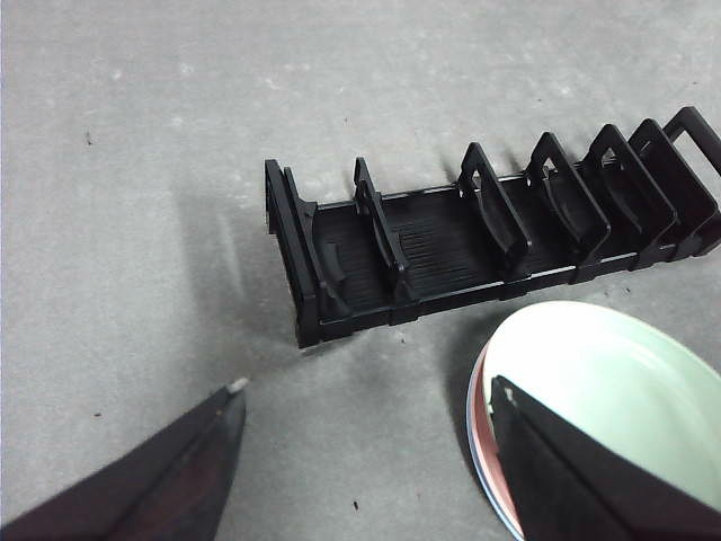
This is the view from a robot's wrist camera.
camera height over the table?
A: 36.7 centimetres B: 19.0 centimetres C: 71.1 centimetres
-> A
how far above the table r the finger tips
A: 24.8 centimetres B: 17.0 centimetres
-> A
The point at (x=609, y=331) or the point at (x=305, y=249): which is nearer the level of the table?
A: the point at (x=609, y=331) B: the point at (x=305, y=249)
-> A
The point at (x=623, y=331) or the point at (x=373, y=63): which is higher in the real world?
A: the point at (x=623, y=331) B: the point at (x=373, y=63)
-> A
